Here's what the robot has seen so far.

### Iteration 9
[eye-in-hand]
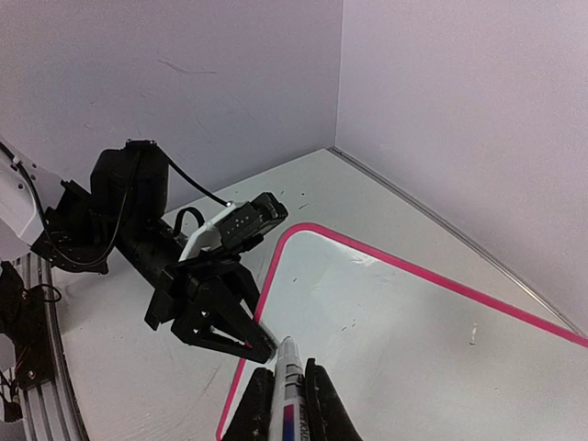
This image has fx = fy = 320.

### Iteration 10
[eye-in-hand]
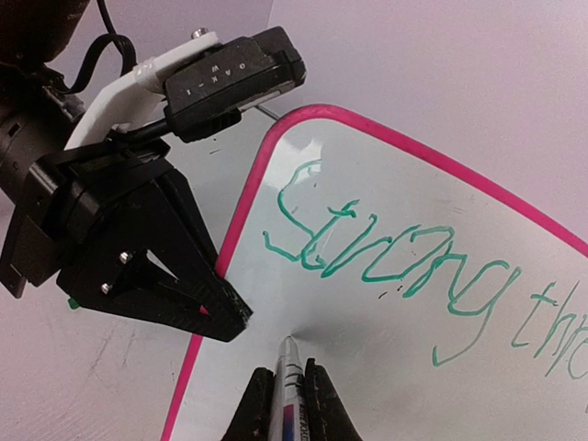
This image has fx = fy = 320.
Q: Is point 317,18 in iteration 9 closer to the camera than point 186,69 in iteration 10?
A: no
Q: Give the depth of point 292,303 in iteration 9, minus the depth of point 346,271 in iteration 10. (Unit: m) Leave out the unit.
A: 0.107

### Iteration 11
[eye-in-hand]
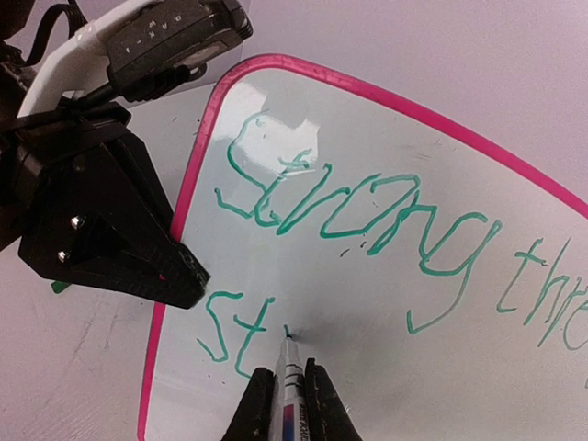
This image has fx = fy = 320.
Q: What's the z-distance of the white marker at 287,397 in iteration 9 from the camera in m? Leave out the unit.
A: 0.074
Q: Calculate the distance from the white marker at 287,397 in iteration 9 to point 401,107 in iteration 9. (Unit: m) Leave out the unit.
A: 0.652
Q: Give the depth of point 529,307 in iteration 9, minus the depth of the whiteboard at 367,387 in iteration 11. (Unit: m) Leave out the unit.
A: 0.298
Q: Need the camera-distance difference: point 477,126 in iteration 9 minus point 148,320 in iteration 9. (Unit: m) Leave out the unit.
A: 0.237
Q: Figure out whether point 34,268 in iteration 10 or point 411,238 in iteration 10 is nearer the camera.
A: point 34,268 in iteration 10
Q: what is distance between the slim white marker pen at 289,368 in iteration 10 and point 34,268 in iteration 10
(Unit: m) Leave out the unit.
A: 0.098
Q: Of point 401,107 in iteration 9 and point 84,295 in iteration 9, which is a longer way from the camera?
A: point 401,107 in iteration 9
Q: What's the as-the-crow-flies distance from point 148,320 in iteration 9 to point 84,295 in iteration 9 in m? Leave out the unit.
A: 0.327
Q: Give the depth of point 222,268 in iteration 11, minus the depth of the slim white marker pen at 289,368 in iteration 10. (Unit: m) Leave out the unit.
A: 0.046
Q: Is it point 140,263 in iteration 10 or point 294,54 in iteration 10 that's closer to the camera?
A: point 294,54 in iteration 10
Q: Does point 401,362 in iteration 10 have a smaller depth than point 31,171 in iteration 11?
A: no
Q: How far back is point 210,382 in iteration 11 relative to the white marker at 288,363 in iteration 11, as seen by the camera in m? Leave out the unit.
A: 0.056
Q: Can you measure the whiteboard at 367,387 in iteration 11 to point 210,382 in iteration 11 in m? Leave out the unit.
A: 0.083
